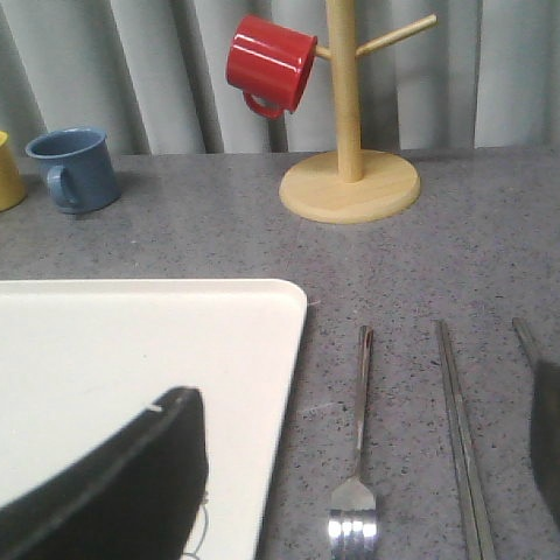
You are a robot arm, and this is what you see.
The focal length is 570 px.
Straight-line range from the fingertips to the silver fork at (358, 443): 236 mm.
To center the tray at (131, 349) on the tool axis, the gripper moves 171 mm to the left and 132 mm down.
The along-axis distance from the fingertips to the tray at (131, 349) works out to 271 mm.
